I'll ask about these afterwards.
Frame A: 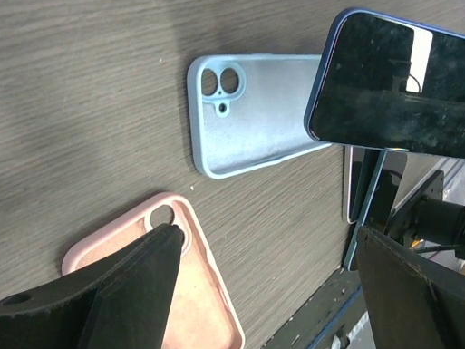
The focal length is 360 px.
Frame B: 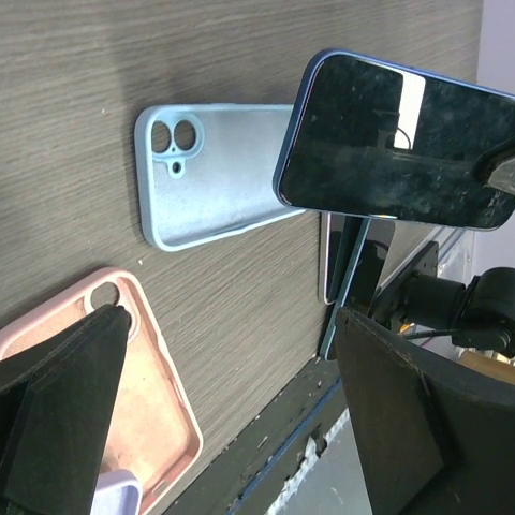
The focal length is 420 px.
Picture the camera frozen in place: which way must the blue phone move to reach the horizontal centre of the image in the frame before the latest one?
left

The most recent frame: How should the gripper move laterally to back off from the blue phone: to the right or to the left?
left

